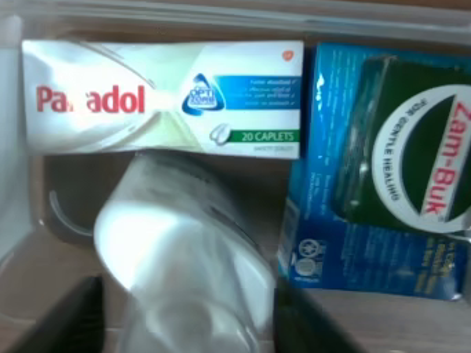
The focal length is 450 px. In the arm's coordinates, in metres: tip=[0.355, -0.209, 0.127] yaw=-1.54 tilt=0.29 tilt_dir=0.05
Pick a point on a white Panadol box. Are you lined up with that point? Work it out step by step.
White Panadol box: pixel (192, 97)
Where the gripper would land: (191, 167)
Offset right in the picture ≈ 0.000 m
Offset up in the picture ≈ 0.036 m
Picture right, in the arm's axes = (cos(yaw), sin(yaw)) = (cos(-1.54), sin(-1.54)) = (0.031, -1.000)
Picture up, in the arm's axes = (-sin(yaw), cos(yaw)) = (1.000, 0.031)
Move = offset right × picture right + offset up × picture up = 0.000 × (0.031, -1.000) + 0.036 × (1.000, 0.031) = (0.036, 0.001) m
Target = tip + move = (0.355, -0.209) + (0.036, 0.001) = (0.391, -0.208) m
Distance to move = √(0.036² + 0.001²) = 0.036 m
Lined up (within 0.02 m)? 0.036 ≥ 0.02, so no
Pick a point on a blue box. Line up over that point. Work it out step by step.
Blue box: pixel (338, 255)
Where the gripper would land: (191, 167)
Offset right in the picture ≈ 0.066 m
Offset up in the picture ≈ -0.034 m
Picture right, in the arm's axes = (cos(yaw), sin(yaw)) = (cos(-1.54), sin(-1.54)) = (0.031, -1.000)
Picture up, in the arm's axes = (-sin(yaw), cos(yaw)) = (1.000, 0.031)
Move = offset right × picture right + offset up × picture up = 0.066 × (0.031, -1.000) + (-0.034) × (1.000, 0.031) = (-0.032, -0.067) m
Target = tip + move = (0.355, -0.209) + (-0.032, -0.067) = (0.323, -0.276) m
Distance to move = √((-0.032)² + (-0.067)²) = 0.074 m
Lined up before moving (within 0.02 m)? 0.074 ≥ 0.02, so no
